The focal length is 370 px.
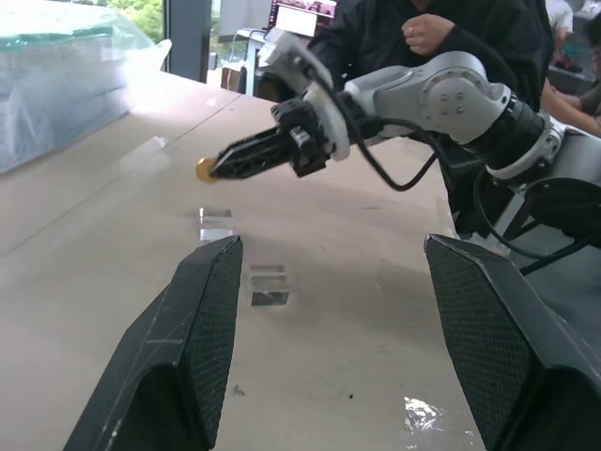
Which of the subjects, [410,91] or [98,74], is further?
[98,74]

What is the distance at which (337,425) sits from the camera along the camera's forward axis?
0.715 ft

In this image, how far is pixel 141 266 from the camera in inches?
11.60

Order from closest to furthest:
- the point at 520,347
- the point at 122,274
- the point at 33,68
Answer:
1. the point at 520,347
2. the point at 122,274
3. the point at 33,68

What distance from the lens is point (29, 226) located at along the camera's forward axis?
12.10 inches

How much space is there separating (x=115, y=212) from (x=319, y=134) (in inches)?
7.97

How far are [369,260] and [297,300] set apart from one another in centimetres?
9.3

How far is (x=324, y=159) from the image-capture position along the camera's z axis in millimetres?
300

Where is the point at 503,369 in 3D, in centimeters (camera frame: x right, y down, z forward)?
(3.6, 2.5, 6.4)

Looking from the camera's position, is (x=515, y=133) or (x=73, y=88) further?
(x=73, y=88)

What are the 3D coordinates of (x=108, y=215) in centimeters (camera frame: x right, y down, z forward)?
(-17.1, -1.2, 34.1)

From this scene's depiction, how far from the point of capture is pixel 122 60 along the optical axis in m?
0.478

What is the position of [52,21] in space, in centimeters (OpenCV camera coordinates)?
(-25.8, -22.1, 39.5)

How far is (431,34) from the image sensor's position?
0.835 meters

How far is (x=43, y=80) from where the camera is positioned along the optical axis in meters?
0.377

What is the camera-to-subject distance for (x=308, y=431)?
0.693 ft

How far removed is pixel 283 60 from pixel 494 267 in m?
0.249

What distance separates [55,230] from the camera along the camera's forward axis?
31.1 cm

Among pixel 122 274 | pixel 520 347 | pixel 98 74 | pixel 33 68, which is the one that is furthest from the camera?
pixel 98 74

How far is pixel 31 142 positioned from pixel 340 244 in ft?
1.074

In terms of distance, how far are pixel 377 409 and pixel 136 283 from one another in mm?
191

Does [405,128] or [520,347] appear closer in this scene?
[520,347]

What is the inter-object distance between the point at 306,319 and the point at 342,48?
82.2 centimetres
